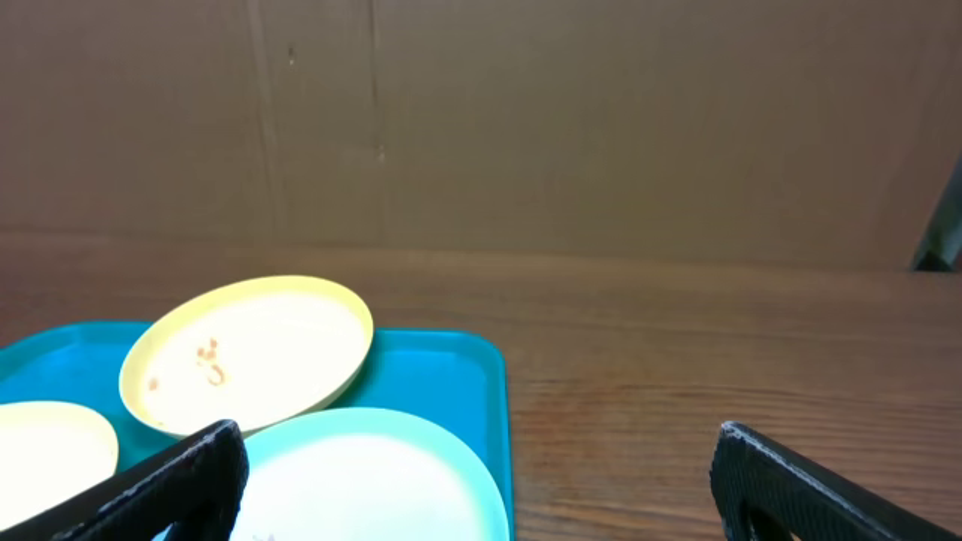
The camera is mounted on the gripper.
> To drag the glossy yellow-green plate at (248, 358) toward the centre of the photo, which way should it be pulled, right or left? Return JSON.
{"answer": "right"}
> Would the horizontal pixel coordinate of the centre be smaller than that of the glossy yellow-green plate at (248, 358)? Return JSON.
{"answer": "no"}
